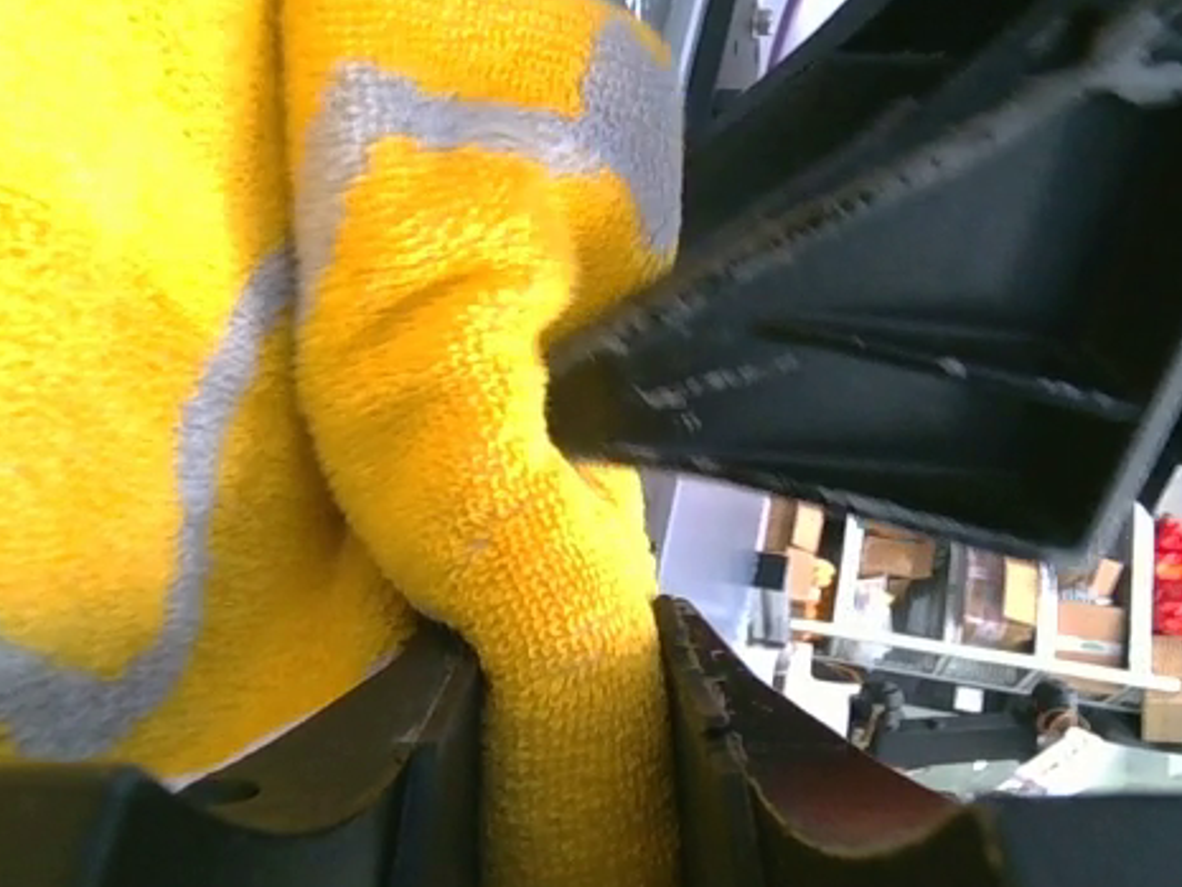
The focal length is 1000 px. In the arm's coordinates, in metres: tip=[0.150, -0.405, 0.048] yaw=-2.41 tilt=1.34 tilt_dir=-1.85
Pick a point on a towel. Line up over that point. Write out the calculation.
Towel: at (209, 186)
Where the gripper would land: (366, 586)
Offset right in the image: about -0.030 m
Offset up in the image: about 0.062 m
Image right, in the arm's axes = (cos(yaw), sin(yaw)) = (cos(-2.41), sin(-2.41)) = (-0.744, -0.668)
Image up, in the arm's axes = (-sin(yaw), cos(yaw)) = (0.668, -0.744)
Move = offset right * image right + offset up * image up = -0.030 * (-0.744, -0.668) + 0.062 * (0.668, -0.744) = (0.064, -0.026) m
Target = tip + move = (0.150, -0.405) + (0.064, -0.026) = (0.214, -0.431) m
Distance to move = sqrt(0.064^2 + (-0.026)^2) = 0.069 m
Lined up already (within 0.02 m)? 0.069 >= 0.02, so no
